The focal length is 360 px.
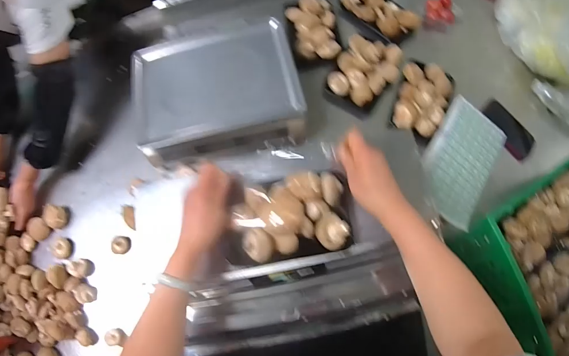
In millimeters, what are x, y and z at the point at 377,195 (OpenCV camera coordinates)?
(119, 23, 442)

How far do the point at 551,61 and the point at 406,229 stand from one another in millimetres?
567

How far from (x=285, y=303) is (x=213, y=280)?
0.356ft

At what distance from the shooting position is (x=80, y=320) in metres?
0.60

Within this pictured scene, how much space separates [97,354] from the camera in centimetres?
60.7

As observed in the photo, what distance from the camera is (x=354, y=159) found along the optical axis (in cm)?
46.3

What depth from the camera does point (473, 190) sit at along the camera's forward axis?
64.6cm

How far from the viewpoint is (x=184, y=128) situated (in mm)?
616

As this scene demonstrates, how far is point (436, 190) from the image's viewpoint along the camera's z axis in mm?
653

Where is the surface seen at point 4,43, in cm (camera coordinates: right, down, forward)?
(-71.9, -34.9, 65.1)

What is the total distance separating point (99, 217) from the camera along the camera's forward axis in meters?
0.66

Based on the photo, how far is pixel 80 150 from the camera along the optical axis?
28.17 inches

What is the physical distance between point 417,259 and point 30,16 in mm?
725

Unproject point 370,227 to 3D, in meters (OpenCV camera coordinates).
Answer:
(0.130, 0.074, 0.520)

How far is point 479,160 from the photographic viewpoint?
653 millimetres
